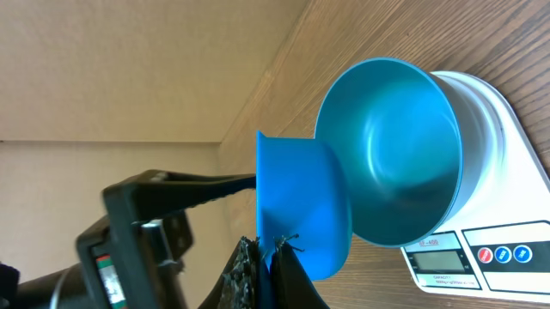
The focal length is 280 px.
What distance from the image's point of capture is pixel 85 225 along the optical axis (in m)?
0.66

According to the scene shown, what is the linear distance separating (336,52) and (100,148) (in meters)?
0.65

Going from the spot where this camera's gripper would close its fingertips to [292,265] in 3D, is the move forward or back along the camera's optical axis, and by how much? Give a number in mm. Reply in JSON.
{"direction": "back", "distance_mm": 24}

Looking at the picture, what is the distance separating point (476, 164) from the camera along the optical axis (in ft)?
0.65

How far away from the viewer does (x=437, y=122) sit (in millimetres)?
257

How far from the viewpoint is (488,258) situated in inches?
9.58

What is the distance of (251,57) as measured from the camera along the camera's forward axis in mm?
589

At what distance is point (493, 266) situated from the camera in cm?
24.0

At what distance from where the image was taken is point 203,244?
0.84 metres

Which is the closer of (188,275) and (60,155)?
(60,155)

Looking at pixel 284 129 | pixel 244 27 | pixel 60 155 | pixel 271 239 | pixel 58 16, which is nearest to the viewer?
pixel 271 239

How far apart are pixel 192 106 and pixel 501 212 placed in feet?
2.04

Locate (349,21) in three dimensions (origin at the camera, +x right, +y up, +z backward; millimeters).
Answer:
(112, 192, -405)

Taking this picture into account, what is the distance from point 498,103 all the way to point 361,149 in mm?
135

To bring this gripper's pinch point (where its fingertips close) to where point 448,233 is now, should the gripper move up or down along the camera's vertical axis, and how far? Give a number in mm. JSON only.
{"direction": "down", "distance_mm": 44}

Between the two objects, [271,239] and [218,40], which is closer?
[271,239]

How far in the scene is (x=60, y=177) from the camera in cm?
66.6

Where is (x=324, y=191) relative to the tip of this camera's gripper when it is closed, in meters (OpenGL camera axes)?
(0.022, 0.019, -0.021)

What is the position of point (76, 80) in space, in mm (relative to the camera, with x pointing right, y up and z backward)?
(-362, 135, -512)

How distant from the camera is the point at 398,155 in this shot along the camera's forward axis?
0.30 m

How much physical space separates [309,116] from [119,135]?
0.50 m

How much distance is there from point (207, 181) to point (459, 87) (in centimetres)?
22.2

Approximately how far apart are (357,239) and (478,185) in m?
0.21

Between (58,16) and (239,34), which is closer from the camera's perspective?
(58,16)

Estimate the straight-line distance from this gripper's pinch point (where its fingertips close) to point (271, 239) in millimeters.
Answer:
11

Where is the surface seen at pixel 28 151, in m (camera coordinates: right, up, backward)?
(-0.573, 0.004, -0.649)

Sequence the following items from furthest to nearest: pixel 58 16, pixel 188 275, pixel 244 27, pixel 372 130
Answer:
pixel 188 275, pixel 244 27, pixel 58 16, pixel 372 130
